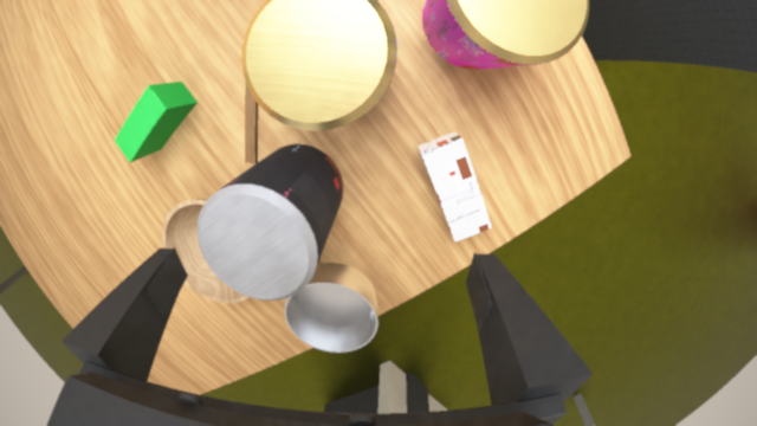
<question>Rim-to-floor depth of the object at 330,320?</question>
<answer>approx. 3.3 cm</answer>
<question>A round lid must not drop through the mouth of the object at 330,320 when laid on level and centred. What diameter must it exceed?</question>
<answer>approx. 8.2 cm</answer>
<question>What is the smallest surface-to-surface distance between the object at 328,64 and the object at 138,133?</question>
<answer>approx. 10.3 cm</answer>
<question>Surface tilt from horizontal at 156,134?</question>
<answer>approx. 89°</answer>
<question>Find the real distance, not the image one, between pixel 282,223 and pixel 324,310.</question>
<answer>approx. 18.2 cm</answer>
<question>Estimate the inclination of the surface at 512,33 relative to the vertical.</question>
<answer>approx. 90°</answer>
